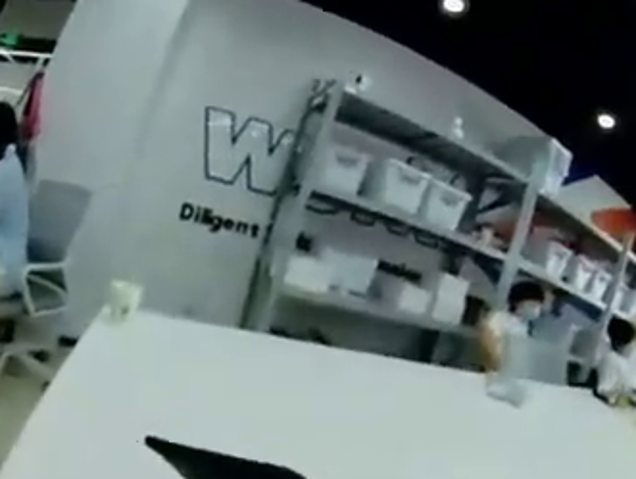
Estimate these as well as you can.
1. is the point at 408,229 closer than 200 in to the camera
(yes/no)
yes
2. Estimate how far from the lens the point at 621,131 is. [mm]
about 3072 mm
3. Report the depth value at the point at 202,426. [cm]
about 49.3 cm
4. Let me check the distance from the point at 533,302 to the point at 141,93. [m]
about 2.589 m
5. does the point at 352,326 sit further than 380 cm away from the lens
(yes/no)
no
